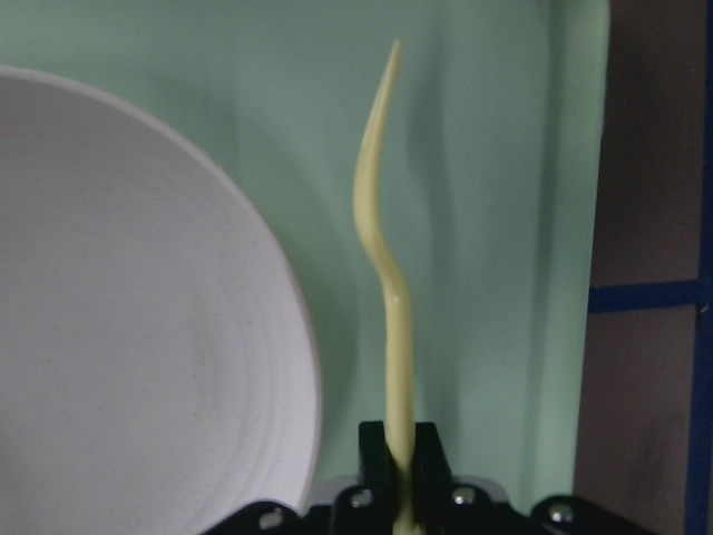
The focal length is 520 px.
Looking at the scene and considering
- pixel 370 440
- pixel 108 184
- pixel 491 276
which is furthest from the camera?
pixel 491 276

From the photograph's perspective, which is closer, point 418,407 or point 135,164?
point 135,164

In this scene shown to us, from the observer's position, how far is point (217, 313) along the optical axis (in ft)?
0.579

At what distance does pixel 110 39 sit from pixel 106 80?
13 millimetres

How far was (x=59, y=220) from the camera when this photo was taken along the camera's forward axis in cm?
16.9

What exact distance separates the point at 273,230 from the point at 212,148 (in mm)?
34

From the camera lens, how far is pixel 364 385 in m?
0.188

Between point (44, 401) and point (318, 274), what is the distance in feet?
0.338

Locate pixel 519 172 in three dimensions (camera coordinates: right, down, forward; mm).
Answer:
(58, -35, 184)

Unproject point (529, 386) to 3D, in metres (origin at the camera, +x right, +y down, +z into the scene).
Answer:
(0.064, 0.044, 0.193)

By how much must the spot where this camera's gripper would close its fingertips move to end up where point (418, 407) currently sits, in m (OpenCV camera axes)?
(0.010, -0.007, 0.030)

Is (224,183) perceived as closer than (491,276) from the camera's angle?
Yes

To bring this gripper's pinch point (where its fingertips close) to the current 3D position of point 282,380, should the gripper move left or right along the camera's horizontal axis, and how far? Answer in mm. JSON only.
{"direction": "left", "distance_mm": 38}

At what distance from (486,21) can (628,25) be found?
0.052 meters

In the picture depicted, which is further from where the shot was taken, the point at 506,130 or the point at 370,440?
the point at 506,130

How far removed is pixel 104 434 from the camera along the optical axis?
0.179 m

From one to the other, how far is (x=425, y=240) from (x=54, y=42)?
0.139 m

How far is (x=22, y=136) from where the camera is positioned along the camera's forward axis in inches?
6.33

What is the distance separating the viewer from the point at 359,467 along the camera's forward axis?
13.1cm

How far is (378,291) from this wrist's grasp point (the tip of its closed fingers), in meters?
0.056

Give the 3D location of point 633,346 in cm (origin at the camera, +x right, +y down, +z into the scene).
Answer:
(10.4, 2.9, 19.6)

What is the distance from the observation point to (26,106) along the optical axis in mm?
153

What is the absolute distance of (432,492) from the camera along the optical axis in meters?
0.120

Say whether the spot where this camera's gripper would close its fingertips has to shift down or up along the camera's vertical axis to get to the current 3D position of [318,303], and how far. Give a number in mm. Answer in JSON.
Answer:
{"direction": "up", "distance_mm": 46}

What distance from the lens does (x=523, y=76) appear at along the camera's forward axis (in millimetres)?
181

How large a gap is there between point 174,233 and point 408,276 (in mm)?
81

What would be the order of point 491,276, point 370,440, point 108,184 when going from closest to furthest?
point 370,440
point 108,184
point 491,276
